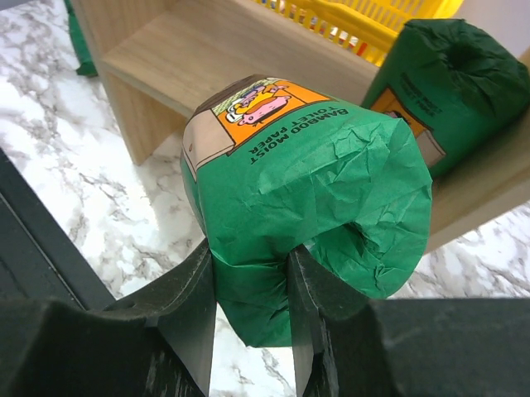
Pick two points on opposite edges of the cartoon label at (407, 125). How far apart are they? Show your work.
Actual span: about 7.4 cm
Edges: (379, 97), (441, 159)
Span in the image = sqrt((441 - 379)^2 + (159 - 97)^2) = 88 px
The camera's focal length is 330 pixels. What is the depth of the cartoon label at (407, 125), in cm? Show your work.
Distance from the camera = focal length * actual span / span in the image = 330 * 7.4 / 88 = 27.8 cm
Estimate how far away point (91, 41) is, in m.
0.32
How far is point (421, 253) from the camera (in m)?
0.16
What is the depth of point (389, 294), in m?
0.17
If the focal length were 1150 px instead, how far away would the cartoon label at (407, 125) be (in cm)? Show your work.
Distance from the camera = focal length * actual span / span in the image = 1150 * 7.4 / 88 = 96.7 cm
